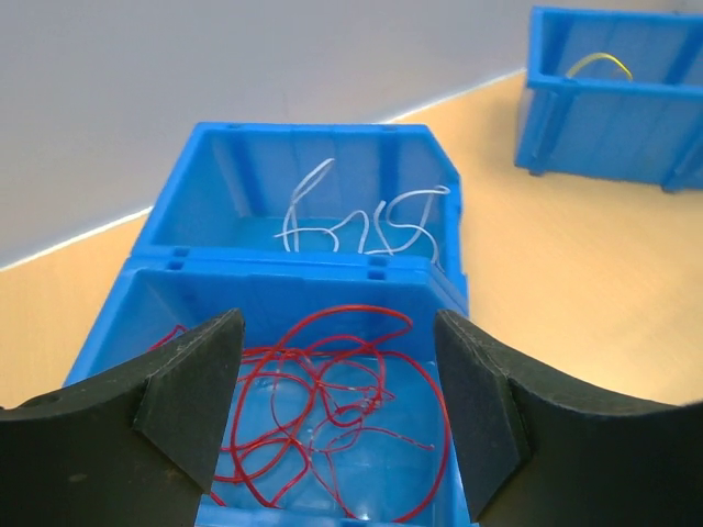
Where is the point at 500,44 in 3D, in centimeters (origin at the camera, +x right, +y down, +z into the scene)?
(19.0, -29.4, 55.5)

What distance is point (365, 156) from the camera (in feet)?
1.23

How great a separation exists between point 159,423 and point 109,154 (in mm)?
413

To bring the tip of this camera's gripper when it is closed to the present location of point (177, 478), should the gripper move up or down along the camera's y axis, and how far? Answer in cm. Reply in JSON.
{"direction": "down", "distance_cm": 3.1}

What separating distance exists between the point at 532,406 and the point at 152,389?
0.234ft

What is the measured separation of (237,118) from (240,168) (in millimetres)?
89

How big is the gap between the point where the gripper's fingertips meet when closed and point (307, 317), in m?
0.16

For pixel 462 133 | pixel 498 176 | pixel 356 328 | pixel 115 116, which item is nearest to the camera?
pixel 356 328

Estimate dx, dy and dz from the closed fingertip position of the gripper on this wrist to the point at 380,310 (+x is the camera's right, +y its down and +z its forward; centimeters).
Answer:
(2.2, 0.9, 11.5)

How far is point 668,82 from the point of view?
48.9 centimetres

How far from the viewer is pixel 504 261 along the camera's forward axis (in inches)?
16.00

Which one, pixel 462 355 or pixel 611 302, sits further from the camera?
pixel 611 302

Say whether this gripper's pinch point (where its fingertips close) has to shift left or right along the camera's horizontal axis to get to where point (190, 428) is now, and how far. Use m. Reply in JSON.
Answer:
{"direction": "left", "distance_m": 0.034}

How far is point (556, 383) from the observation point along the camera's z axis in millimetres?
82

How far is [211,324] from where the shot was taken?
0.413 ft

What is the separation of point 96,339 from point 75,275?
220 mm

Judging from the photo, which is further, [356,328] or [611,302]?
[611,302]

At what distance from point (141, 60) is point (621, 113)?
1.436ft

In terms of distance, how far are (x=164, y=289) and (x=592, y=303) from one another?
350 millimetres

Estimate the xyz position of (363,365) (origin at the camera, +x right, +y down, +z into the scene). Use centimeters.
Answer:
(0.7, 7.7, 34.8)

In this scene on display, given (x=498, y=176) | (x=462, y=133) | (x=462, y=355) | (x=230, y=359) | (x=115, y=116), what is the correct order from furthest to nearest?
(x=462, y=133), (x=498, y=176), (x=115, y=116), (x=230, y=359), (x=462, y=355)

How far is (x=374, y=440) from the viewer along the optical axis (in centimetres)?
31.4

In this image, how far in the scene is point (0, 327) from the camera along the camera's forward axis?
0.40 m

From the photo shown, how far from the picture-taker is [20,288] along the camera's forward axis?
42.4 centimetres

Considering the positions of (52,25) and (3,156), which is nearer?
(52,25)

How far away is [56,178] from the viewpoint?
411 mm

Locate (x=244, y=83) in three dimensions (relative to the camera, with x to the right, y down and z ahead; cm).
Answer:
(-11.2, -18.9, 43.4)
